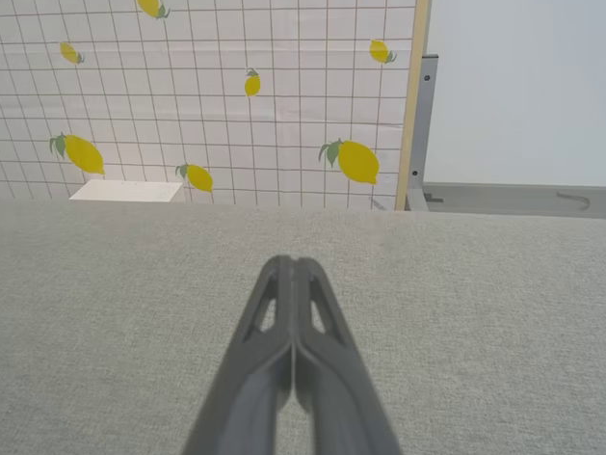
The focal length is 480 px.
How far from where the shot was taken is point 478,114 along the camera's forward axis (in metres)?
1.032

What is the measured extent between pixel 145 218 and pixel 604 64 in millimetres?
949

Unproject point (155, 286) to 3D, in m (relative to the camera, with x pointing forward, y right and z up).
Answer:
(0.345, -0.109, -0.044)

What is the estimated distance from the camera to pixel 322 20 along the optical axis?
81.6 cm

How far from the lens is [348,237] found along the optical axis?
40.9 cm

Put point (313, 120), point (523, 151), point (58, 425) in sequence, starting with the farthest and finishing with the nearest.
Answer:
point (523, 151) → point (313, 120) → point (58, 425)

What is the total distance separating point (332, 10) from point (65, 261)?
0.632 meters

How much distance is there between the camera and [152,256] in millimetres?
382

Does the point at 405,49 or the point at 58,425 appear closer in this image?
the point at 58,425

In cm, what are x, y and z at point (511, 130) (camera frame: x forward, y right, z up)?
(104.2, 44.4, 20.7)

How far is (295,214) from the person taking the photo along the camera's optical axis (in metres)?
0.447

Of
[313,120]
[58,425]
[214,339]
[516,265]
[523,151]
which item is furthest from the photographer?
[523,151]

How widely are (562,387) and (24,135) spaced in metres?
1.084

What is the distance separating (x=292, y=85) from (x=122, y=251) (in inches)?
22.71

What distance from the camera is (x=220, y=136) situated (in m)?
0.945

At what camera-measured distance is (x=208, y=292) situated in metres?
0.340

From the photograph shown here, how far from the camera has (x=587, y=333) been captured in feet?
1.002

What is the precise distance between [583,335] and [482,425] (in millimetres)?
105

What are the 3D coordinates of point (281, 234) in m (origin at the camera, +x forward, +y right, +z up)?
(0.413, -0.019, -0.006)

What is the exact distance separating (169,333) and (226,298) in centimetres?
4.8

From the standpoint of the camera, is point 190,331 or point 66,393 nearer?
point 66,393

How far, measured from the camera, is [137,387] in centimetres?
26.7
